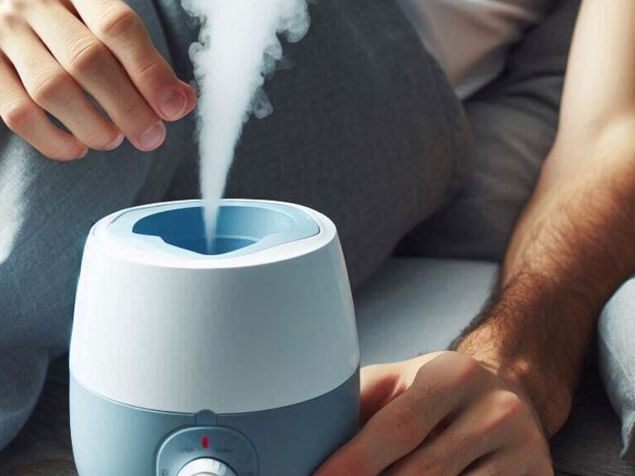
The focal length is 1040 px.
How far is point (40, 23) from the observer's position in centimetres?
81

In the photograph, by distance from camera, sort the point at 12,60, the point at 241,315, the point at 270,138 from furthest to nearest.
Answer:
1. the point at 270,138
2. the point at 12,60
3. the point at 241,315

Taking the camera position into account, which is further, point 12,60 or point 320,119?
point 320,119

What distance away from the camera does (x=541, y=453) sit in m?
0.74

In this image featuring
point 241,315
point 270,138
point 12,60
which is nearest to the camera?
point 241,315

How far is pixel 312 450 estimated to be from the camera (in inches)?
25.6

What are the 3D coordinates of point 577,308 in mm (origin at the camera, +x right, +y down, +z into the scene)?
(257, 70, 1018)

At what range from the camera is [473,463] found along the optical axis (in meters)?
0.71

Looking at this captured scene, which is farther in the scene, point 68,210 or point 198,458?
point 68,210

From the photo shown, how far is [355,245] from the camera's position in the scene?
1.04m

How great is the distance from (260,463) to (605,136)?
77cm

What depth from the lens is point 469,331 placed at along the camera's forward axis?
3.06ft

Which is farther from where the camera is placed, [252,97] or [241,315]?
[252,97]

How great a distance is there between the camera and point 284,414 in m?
0.63

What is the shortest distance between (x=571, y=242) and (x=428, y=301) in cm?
16

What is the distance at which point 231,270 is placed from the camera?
61 cm

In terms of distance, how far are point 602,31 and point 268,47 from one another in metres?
0.58

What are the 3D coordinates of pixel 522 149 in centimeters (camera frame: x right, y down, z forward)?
(26, -11, 132)

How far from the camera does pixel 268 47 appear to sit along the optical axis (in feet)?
2.93

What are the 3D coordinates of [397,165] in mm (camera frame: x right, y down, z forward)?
(82, -74, 1056)

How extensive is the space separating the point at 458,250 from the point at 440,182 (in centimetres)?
15

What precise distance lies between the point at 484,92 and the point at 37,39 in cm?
73

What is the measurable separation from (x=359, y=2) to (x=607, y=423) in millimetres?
482
